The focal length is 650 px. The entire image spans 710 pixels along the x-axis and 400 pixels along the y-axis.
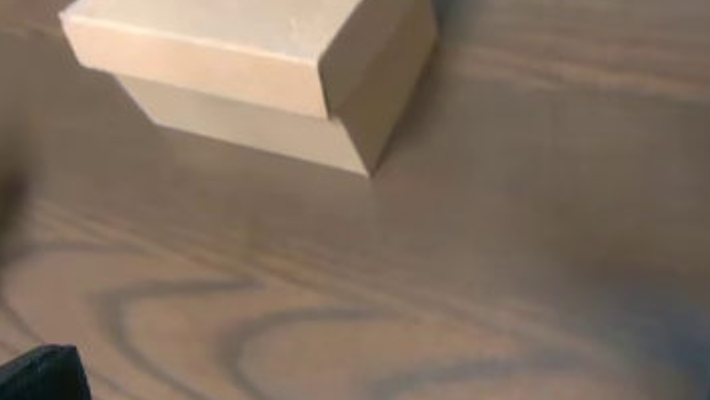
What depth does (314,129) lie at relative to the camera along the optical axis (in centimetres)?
41.0

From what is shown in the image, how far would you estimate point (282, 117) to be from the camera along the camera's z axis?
16.33 inches

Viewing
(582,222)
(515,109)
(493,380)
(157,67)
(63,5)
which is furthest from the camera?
(63,5)

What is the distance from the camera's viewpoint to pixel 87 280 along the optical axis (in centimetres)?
45.8

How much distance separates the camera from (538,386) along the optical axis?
34.1 cm

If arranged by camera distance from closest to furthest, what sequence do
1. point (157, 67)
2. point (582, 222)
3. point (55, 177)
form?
1. point (582, 222)
2. point (157, 67)
3. point (55, 177)

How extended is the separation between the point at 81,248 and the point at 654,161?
1.276 feet

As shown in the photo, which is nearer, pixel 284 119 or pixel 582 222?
pixel 582 222

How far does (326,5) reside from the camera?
1.213 ft

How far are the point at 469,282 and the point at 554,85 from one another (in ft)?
0.51

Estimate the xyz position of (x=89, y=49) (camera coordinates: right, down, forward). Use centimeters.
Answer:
(-17.1, -9.8, 42.7)

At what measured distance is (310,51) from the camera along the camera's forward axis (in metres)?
0.34

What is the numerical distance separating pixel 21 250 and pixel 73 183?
0.195ft

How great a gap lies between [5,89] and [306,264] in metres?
0.36

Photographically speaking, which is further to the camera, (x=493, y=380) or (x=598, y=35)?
(x=598, y=35)

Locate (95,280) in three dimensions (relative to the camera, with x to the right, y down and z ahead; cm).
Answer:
(-17.4, 5.3, 45.6)

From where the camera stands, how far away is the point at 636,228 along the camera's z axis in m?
0.37

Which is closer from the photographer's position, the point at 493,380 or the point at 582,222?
the point at 493,380

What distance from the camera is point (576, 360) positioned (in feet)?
1.12

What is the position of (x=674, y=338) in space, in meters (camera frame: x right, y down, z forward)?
(0.166, 0.072, 0.334)

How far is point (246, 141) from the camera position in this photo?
473 millimetres

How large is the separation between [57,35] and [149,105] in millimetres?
198

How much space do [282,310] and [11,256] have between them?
222mm
